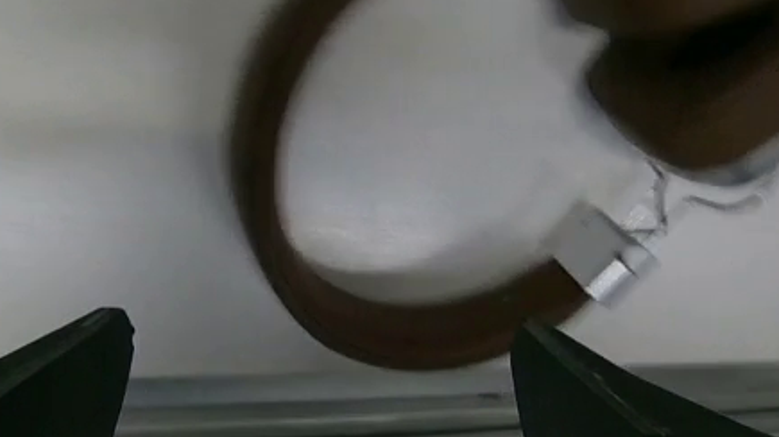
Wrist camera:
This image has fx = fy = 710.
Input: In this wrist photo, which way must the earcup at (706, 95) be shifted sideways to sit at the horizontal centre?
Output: Left
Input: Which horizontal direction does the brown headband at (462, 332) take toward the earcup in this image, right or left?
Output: Right
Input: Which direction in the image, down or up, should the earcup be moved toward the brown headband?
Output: Down
